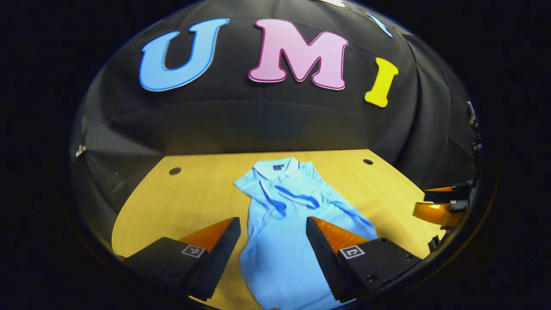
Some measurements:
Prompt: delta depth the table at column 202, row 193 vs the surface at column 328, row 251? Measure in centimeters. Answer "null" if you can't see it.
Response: 25.7

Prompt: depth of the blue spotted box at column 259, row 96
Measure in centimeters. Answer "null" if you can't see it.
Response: null

